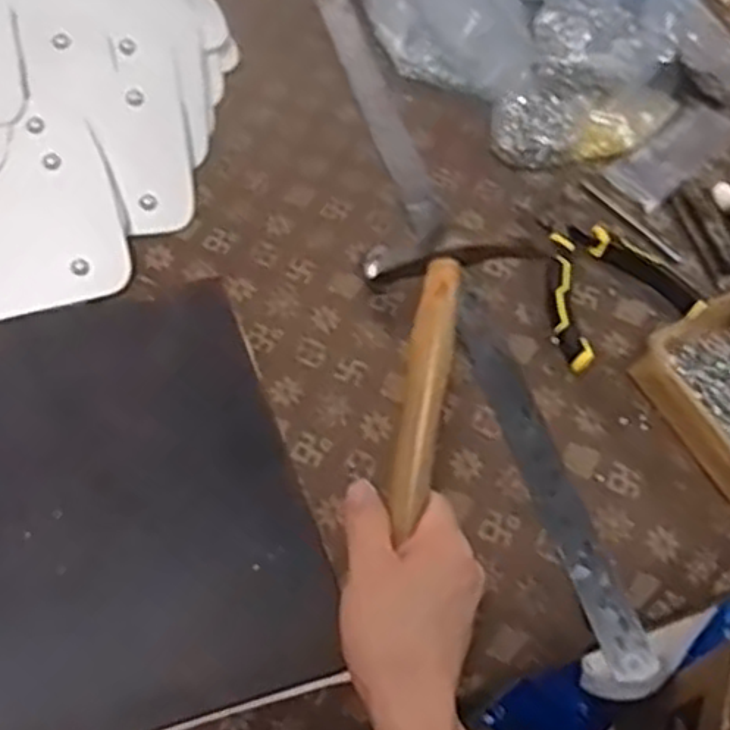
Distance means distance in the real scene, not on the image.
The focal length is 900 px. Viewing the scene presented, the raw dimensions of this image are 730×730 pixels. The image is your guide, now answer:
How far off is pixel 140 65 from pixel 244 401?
0.28 meters

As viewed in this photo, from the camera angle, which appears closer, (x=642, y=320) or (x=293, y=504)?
(x=293, y=504)

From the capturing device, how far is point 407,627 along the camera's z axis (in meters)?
0.45

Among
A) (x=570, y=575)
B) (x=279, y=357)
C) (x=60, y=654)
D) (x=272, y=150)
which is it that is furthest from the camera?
(x=272, y=150)

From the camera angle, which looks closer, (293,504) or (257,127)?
(293,504)

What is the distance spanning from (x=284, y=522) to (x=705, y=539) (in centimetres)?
26.2

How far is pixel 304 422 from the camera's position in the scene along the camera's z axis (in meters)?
0.59

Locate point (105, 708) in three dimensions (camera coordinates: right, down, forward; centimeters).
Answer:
(-13.9, 18.4, 46.2)

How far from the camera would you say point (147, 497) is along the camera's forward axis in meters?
0.54

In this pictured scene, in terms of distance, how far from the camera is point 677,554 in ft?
1.86

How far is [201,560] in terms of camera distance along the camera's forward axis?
52.0 centimetres

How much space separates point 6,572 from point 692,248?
53.9 cm

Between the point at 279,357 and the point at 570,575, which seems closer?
the point at 570,575

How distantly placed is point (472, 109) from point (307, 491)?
0.38 meters

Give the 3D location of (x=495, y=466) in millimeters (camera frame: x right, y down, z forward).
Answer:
(84, 66, 588)

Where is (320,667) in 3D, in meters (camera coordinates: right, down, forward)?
(-0.025, 0.168, 0.490)

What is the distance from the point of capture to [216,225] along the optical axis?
0.68 metres

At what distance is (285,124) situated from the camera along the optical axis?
2.440 ft

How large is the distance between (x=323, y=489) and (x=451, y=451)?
89 mm

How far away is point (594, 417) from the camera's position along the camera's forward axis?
0.62 m

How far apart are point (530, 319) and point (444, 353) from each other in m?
0.16

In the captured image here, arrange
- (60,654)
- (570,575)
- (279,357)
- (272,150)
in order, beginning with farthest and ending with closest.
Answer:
(272,150) > (279,357) > (570,575) > (60,654)

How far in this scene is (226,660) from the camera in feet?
1.59
